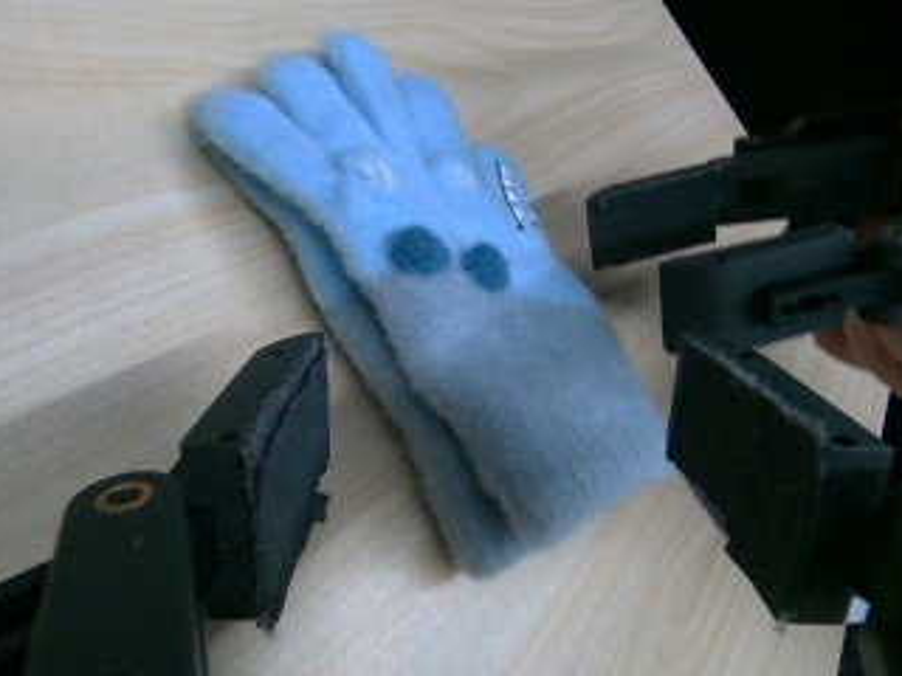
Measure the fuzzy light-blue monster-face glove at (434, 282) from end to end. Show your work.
True span ≈ 12.8 cm
Endpoints: (292, 54), (582, 521)
Apparent span = √((582 − 292)² + (521 − 54)²) = 550 px
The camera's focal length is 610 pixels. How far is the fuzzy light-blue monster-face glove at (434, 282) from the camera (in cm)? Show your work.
Distance from the camera = focal length × true span / apparent span = 610 × 12.8 / 550 = 14.2 cm
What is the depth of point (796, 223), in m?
0.186
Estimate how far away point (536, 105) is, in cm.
23.2
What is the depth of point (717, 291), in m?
0.130
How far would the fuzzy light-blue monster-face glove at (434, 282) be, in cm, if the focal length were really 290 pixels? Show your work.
Distance from the camera = focal length × true span / apparent span = 290 × 12.8 / 550 = 6.7 cm
